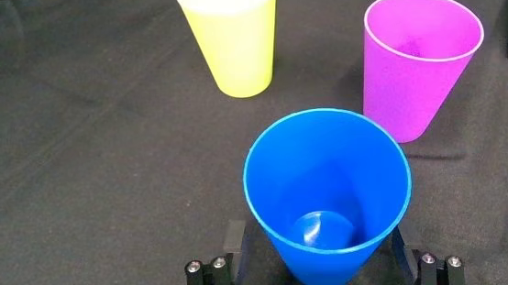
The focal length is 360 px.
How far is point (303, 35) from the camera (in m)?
0.324
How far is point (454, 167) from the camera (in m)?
0.232
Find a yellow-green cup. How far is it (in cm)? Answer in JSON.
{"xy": [234, 27], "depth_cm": 21.6}
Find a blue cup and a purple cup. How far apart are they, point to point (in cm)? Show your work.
Blue cup: at (325, 192), depth: about 18.5 cm
Purple cup: at (417, 72), depth: about 18.3 cm
Difference in the image plane: about 7.7 cm
Depth difference = 18.5 - 18.3 = 0.2 cm
Total distance = sqrt(difference in the image plane^2 + depth difference^2) = sqrt(7.7^2 + 0.2^2) = 7.7 cm
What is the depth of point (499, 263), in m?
0.192
